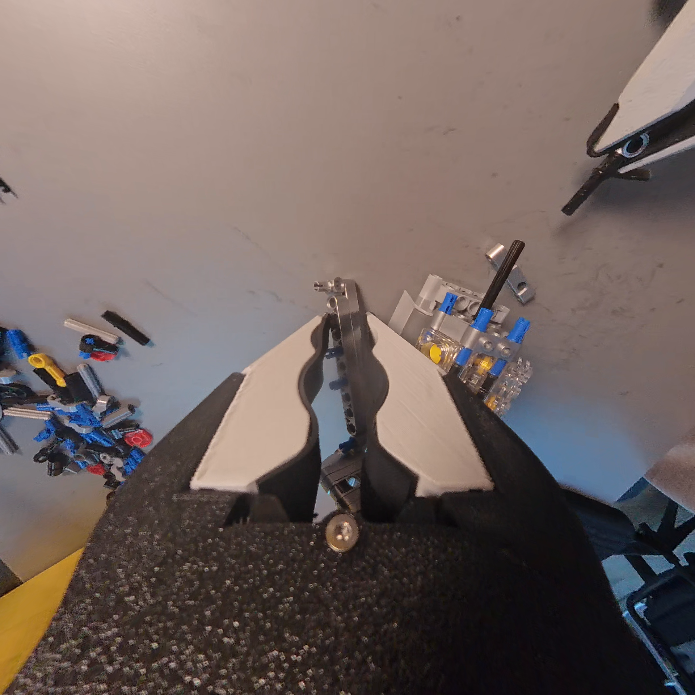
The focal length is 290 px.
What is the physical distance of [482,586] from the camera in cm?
4.6

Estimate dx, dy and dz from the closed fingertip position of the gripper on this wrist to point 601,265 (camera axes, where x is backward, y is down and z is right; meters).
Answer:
(-0.010, -0.031, 0.142)

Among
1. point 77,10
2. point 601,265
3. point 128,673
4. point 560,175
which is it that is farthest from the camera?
point 601,265

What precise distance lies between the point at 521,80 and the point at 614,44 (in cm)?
3.6

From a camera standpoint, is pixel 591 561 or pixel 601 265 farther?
pixel 601 265

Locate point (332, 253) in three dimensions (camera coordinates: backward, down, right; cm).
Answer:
(-14.7, -4.7, -0.8)

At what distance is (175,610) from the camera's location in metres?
0.043

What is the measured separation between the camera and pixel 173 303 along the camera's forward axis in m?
0.153

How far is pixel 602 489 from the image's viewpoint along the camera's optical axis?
285 millimetres

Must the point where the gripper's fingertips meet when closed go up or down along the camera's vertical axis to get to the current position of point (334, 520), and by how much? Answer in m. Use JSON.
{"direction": "down", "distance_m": 0.046}

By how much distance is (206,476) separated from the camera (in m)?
0.065

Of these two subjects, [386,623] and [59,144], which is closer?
[386,623]

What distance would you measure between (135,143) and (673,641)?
99.38 inches

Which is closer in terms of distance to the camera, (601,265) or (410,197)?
(410,197)

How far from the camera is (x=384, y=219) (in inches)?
5.54

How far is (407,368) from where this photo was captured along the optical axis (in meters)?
0.099

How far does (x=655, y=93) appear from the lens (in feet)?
0.302

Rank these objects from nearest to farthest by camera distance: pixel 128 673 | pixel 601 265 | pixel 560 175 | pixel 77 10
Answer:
pixel 128 673 → pixel 77 10 → pixel 560 175 → pixel 601 265

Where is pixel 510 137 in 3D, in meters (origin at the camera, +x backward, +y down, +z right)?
(-0.127, -0.092, 0.071)

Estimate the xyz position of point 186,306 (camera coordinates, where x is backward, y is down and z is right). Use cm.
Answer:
(-15.5, -2.2, -8.5)

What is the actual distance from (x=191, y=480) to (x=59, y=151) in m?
0.145

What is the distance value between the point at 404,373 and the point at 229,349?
0.379ft

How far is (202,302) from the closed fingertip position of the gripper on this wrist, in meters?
0.078

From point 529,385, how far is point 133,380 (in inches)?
10.21

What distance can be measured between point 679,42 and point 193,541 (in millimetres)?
176

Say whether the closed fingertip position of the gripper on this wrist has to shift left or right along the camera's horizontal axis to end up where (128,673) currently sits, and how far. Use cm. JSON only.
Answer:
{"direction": "left", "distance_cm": 2.8}

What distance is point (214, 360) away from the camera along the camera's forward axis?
0.570 feet
